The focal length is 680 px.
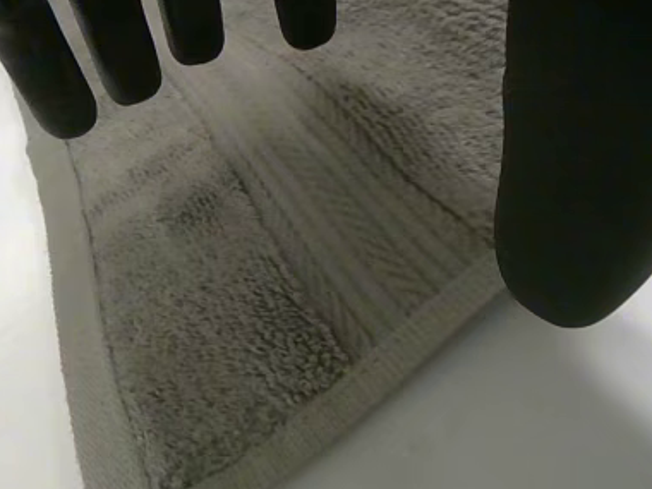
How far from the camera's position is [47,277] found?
22.4 centimetres

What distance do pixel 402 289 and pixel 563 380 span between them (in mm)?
43

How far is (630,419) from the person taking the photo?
118 mm

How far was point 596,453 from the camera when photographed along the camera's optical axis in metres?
0.117

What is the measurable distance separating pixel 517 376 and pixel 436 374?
16 millimetres

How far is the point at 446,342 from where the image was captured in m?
0.141

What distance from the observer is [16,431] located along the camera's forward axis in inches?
7.19

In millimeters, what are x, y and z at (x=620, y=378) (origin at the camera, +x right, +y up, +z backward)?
(52, -24, -122)

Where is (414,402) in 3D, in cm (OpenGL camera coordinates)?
(1.7, -3.1, -13.6)

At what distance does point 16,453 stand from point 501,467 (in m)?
0.127

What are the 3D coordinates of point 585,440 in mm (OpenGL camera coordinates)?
(44, -33, -118)

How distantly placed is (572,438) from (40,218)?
0.672 feet

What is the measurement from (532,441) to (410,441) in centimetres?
2.3

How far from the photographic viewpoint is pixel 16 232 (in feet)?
0.828

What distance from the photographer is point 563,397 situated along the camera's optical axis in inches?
4.88

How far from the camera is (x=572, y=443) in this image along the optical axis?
119mm

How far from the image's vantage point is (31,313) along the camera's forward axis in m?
0.214
